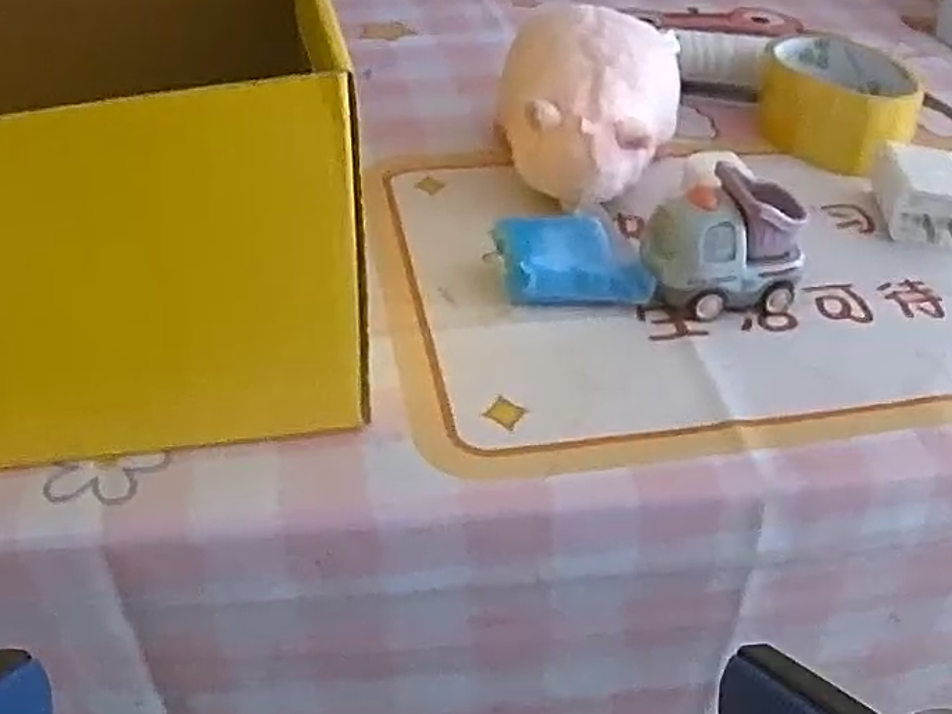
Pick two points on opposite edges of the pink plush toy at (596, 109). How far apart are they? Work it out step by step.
Real size: about 7.3 cm
Edge pixels: (500, 93), (675, 123)
Size in the image = sqrt((675 - 500)^2 + (123 - 93)^2) = 178 px
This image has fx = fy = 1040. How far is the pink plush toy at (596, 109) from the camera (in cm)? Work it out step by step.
Distance from the camera = focal length * real size / size in the image = 1040 * 7.3 / 178 = 42.7 cm
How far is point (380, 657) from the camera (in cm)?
32.7
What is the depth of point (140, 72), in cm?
43.7
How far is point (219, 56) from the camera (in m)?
0.436
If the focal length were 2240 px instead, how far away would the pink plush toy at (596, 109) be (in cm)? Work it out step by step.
Distance from the camera = focal length * real size / size in the image = 2240 * 7.3 / 178 = 91.9 cm
